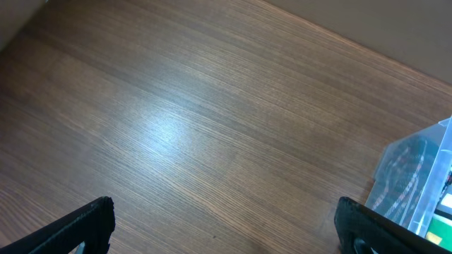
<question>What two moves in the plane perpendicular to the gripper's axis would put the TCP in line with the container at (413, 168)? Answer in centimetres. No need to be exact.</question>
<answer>Right 22 centimetres; down 9 centimetres.</answer>
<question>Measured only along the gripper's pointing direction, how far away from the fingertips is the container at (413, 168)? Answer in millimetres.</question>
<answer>~150 millimetres.</answer>
